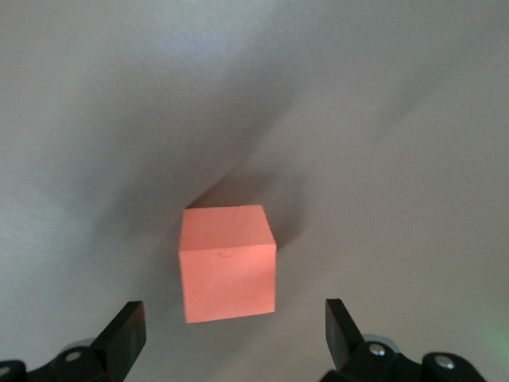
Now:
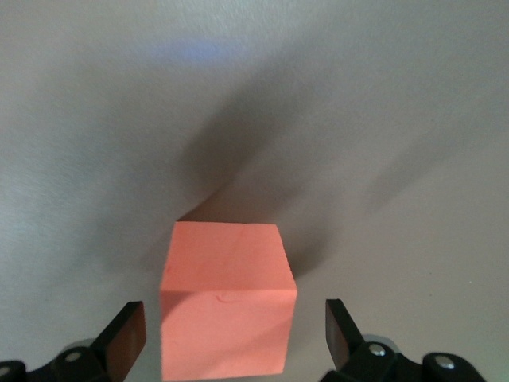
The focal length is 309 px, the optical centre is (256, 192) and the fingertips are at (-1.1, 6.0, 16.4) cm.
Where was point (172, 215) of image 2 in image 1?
[182, 204]
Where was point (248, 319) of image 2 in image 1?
[243, 268]
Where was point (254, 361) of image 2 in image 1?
[252, 302]
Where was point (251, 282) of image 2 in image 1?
[243, 241]
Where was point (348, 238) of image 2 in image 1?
[319, 211]
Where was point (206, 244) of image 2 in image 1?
[209, 222]
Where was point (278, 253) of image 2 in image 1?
[262, 222]
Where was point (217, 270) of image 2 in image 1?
[219, 238]
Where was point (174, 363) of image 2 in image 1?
[194, 307]
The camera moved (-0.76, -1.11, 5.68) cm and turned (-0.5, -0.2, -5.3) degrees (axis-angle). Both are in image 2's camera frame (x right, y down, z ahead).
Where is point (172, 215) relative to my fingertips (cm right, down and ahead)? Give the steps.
Match in image 1: (182, 204)
Lens distortion: small
With the camera's turn undone = (182, 204) rotated by (0.5, 0.2, 5.3) degrees = (182, 194)
Parallax in y = 194 − 215 = -21 px
Pixels from centre = 194 − 192 = 2 px
Depth = (focal length × move down − pixels from centre × move ahead) / parallax = (309 × (-1.11) − 2 × 5.68) / (-21) = (-342.99 − 11.36) / (-21) = -354.35 / (-21) = 16.9 cm
Right of the camera = (x − centre x) × depth / focal length = (172 − 256) × 16.9 / 309 = -4.6 cm
Down from the camera = (y − centre y) × depth / focal length = (215 − 192) × 16.9 / 309 = 1.3 cm
Offset = (right, down, depth) − fingertips = (-4.6, 1.3, 16.9) − (-1.1, 6.0, 16.4) = (-3.5, -4.7, 0.5) cm
Between the fingers? no
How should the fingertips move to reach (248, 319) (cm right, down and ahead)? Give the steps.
Match in image 1: (243, 268)
Lens distortion: small
With the camera's turn undone = (243, 268) rotated by (0.5, 0.2, 5.3) degrees = (237, 264)
Parallax in y = 264 − 319 = -55 px
Pixels from centre = 264 − 192 = 72 px
Depth = (focal length × move down − pixels from centre × move ahead) / parallax = (309 × (-1.11) − 72 × 5.68) / (-55) = (-342.99 − 408.96) / (-55) = -751.95 / (-55) = 13.7 cm
Right of the camera = (x − centre x) × depth / focal length = (248 − 256) × 13.7 / 309 = -0.4 cm
Down from the camera = (y − centre y) × depth / focal length = (319 − 192) × 13.7 / 309 = 5.6 cm
Offset = (right, down, depth) − fingertips = (-0.4, 5.6, 13.7) − (-1.1, 6.0, 16.4) = (0.7, -0.4, -2.7) cm
Between the fingers? maybe
